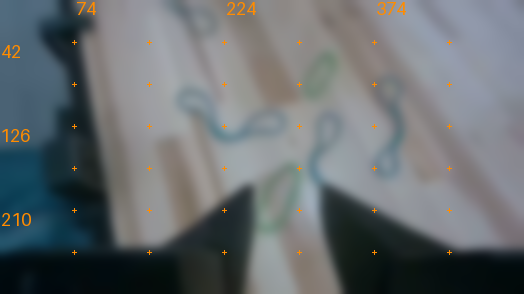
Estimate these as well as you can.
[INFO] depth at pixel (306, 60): 354 millimetres
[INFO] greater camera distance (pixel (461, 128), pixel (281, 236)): Pixel (461, 128)
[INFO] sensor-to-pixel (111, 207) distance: 253 millimetres
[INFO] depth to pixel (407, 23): 405 millimetres
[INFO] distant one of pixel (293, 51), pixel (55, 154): Pixel (293, 51)
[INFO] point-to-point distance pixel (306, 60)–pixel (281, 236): 229 millimetres
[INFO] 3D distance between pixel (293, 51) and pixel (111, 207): 285 millimetres
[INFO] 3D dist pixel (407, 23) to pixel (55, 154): 476 millimetres
